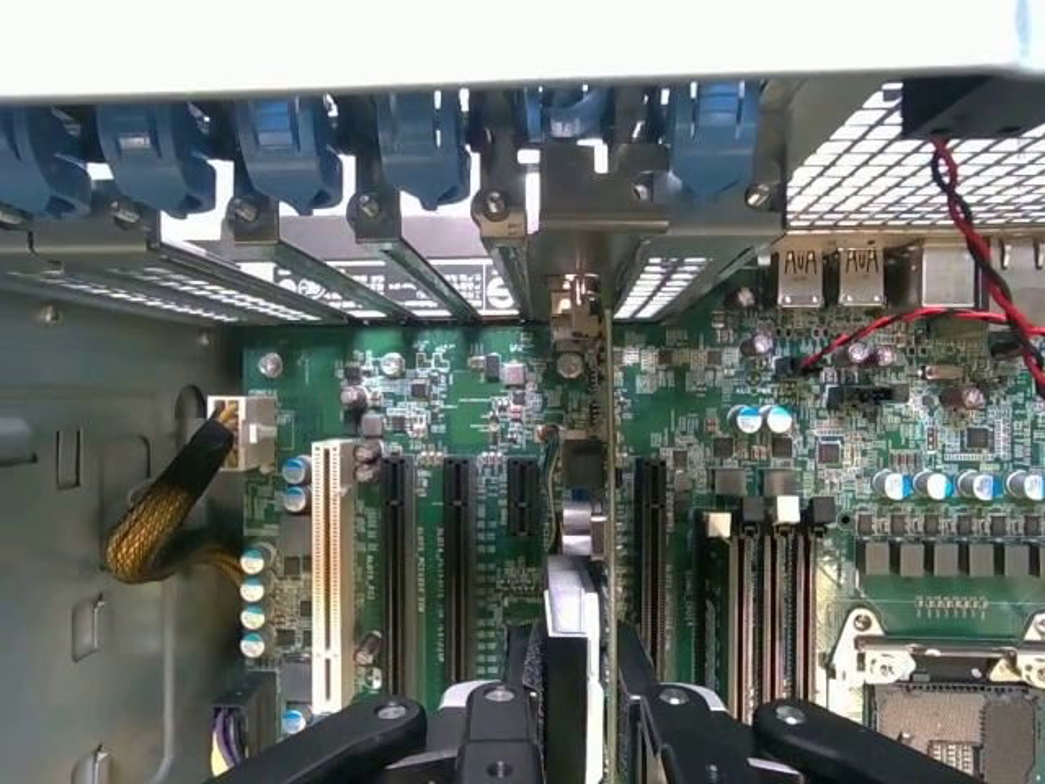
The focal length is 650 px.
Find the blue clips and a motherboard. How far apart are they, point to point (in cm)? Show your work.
Blue clips: pixel (417, 139), depth ~ 8.9 cm
Motherboard: pixel (768, 490), depth ~ 20.4 cm
Difference across the image ~ 11.4 cm
Depth difference = 20.4 - 8.9 = 11.5 cm
Total distance = sqrt(difference across the image**2 + depth difference**2) = sqrt(11.4**2 + 11.5**2) = 16.2 cm
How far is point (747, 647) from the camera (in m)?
0.20
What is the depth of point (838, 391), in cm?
20.4
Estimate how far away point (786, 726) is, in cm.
9.7
